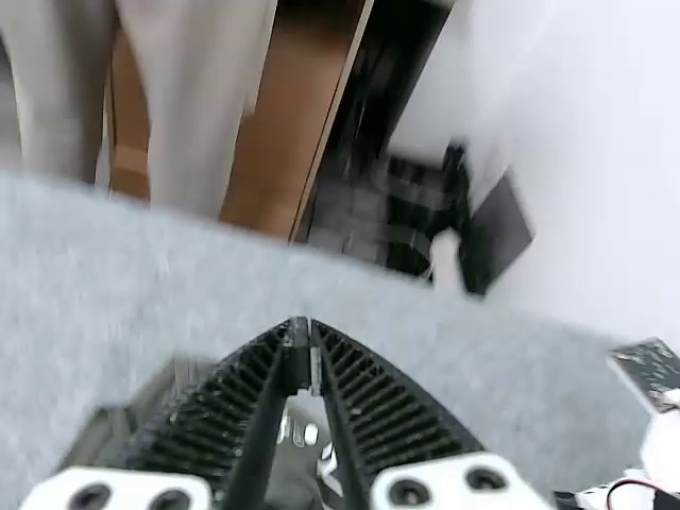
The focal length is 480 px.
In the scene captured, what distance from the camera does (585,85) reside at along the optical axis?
1.023m

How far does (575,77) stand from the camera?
1.064 metres

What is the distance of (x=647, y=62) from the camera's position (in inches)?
33.70

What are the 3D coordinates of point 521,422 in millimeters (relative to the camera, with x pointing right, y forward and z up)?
(195, 488, -174)

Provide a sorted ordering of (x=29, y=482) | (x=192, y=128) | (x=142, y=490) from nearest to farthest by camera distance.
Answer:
1. (x=142, y=490)
2. (x=29, y=482)
3. (x=192, y=128)

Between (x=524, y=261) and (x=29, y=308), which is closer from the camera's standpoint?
(x=29, y=308)

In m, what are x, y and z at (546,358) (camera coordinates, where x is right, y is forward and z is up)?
(0.251, 0.555, -0.125)

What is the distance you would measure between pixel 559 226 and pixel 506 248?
21.1 cm

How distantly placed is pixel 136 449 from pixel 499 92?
151.3cm

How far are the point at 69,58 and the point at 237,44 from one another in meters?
0.303

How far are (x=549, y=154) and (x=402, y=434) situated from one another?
1178mm

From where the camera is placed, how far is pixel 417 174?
1.764 metres

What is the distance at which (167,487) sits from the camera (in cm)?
7.1

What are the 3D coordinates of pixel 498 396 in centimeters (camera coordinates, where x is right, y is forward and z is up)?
(17.9, 50.4, -15.4)

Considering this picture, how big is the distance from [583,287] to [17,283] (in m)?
0.927

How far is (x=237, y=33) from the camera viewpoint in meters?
0.747

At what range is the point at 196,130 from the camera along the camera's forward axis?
0.844m

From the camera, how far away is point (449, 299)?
58.5 centimetres

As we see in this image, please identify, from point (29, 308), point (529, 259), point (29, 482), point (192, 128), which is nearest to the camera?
point (29, 482)

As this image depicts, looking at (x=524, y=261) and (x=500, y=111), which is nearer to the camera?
(x=524, y=261)

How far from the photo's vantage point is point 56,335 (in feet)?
1.424

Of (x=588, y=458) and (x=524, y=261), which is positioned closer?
(x=588, y=458)

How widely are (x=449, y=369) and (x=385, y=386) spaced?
442mm
